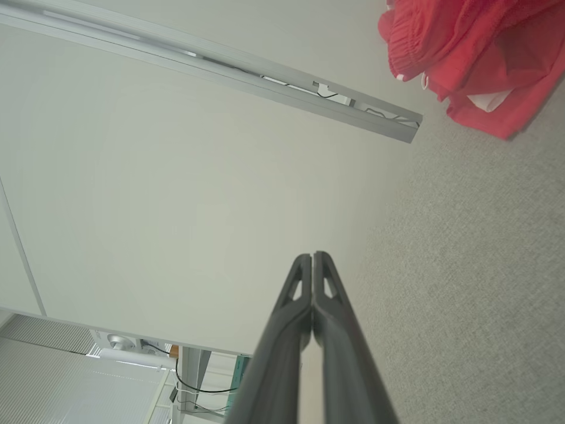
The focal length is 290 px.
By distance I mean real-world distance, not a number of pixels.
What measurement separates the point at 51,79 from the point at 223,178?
428 millimetres

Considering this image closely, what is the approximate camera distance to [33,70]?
697 mm

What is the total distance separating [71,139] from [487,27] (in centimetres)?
88.1

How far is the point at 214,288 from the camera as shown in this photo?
966 mm

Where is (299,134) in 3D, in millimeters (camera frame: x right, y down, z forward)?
(41, -184, 707)

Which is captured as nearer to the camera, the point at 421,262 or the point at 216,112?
the point at 421,262

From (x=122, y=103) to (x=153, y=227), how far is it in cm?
33.2

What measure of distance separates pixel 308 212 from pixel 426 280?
57.0 cm

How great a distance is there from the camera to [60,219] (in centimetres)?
88.1

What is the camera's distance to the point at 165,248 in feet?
2.961

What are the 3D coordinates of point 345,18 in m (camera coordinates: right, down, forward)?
(0.127, -0.384, 0.592)

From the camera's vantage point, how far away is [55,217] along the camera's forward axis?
0.881m

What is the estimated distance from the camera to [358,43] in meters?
0.610

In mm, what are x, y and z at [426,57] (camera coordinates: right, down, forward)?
(94, -100, 186)

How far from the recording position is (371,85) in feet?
2.119

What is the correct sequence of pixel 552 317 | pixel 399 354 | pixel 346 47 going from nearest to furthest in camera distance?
pixel 552 317
pixel 399 354
pixel 346 47

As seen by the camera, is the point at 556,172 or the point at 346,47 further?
the point at 346,47

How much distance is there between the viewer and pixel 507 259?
0.163m

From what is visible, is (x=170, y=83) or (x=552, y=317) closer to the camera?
(x=552, y=317)

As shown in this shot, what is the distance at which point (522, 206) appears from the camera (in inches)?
6.40

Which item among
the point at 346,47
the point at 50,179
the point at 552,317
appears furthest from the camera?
the point at 50,179

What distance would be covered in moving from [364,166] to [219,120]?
0.367 m

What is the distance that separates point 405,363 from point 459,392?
0.067 metres
